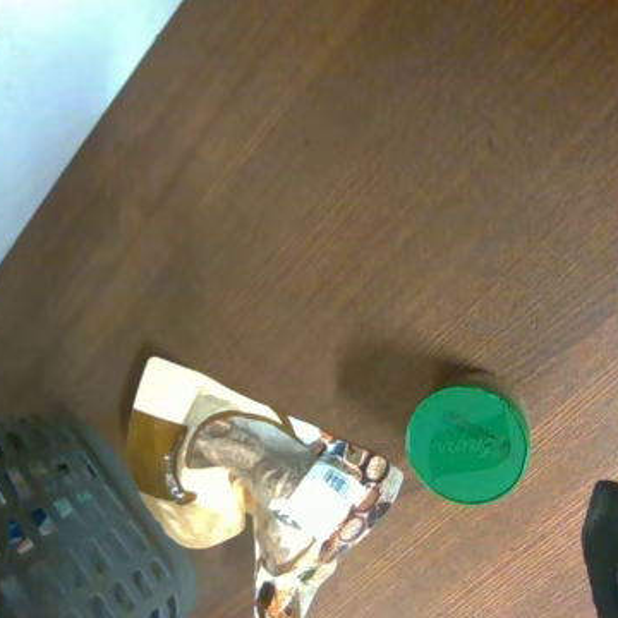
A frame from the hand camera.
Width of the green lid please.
6.6 centimeters
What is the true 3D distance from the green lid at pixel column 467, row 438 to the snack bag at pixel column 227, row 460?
18.9 centimeters
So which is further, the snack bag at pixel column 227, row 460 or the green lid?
The snack bag
